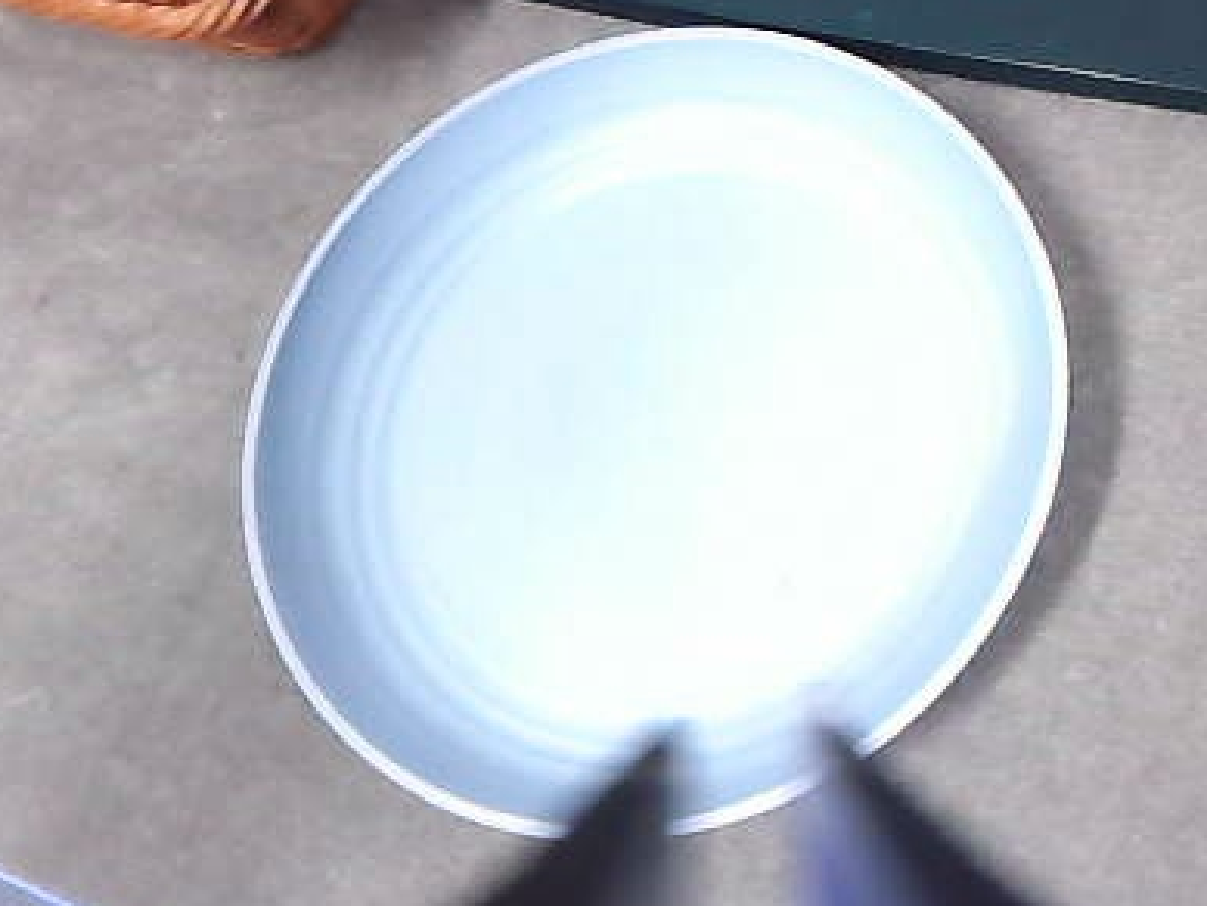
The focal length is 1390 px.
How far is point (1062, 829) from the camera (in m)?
0.296
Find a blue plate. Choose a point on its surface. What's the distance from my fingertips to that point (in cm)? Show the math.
Where the fingertips would meet: at (758, 818), depth ≈ 12.3 cm
Blue plate: at (659, 408), depth ≈ 35.1 cm
Forward = object depth − fingertip depth = 35.1 − 12.3 = 22.8 cm
Right of the fingertips ≈ -2.3 cm
Down from the fingertips ≈ -4.8 cm
Total distance = √(forward² + right² + down²) = √(22.8² + (-2.3)² + (-4.8)²) = 23.4 cm
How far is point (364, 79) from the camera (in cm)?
40.8
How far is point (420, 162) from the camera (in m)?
0.366
